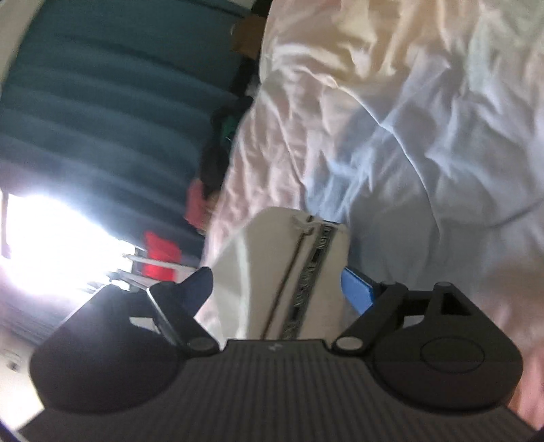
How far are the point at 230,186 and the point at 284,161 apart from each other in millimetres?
171

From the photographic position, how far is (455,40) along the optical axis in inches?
5.89

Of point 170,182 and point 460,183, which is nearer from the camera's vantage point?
point 460,183

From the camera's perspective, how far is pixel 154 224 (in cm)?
151.4

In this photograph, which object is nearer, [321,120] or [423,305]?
[423,305]

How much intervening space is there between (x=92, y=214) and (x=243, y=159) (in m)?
1.451

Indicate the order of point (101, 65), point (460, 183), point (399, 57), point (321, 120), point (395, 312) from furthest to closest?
1. point (101, 65)
2. point (321, 120)
3. point (399, 57)
4. point (460, 183)
5. point (395, 312)

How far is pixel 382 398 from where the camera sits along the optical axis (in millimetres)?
39

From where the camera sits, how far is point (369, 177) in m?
0.215

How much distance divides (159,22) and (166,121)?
70.5 cm

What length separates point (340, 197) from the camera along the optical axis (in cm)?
24.6

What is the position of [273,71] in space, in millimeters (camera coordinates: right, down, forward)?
(-6, -277, 443)

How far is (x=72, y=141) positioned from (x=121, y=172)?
1.406ft

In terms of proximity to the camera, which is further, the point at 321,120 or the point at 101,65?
the point at 101,65

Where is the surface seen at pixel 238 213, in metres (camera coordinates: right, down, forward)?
(-0.070, 0.001, 0.461)

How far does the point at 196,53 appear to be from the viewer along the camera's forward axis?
1306mm

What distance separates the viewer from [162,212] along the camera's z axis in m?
1.516

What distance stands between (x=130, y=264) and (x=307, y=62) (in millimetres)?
1250

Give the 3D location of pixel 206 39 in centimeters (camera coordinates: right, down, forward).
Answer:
(-44.8, -109.8, 129.6)

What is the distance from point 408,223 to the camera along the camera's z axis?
0.165m

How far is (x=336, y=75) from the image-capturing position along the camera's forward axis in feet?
0.992

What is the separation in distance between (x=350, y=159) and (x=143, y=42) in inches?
64.63

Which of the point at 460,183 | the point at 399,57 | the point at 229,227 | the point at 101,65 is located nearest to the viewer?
the point at 460,183
